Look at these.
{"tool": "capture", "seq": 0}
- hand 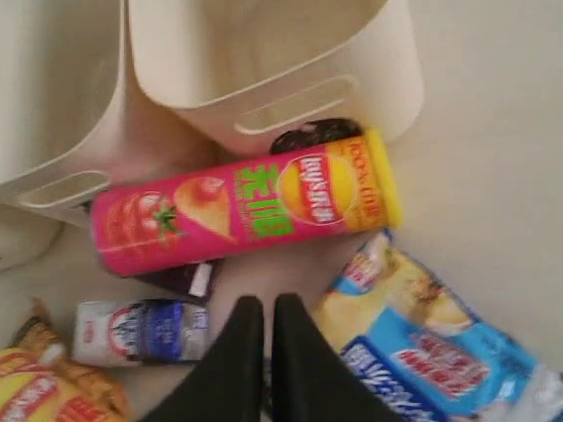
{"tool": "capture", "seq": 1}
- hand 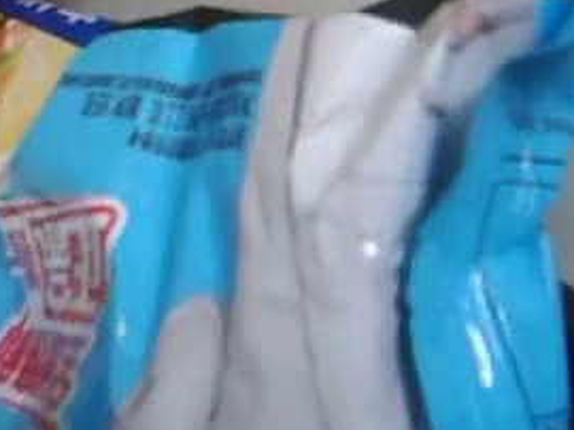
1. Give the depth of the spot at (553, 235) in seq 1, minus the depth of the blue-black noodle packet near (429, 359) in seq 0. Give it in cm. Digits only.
-17
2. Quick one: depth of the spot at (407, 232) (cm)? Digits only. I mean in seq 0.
36
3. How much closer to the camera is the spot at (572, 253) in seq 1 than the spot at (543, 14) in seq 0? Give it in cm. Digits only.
26
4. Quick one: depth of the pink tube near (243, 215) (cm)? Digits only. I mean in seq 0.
32
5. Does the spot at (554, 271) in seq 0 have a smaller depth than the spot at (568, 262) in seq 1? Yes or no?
No.
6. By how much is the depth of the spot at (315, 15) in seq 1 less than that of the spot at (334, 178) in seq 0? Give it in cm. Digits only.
18
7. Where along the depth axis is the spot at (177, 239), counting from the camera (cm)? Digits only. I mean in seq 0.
33
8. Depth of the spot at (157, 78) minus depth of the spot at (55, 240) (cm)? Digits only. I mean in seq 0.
-19
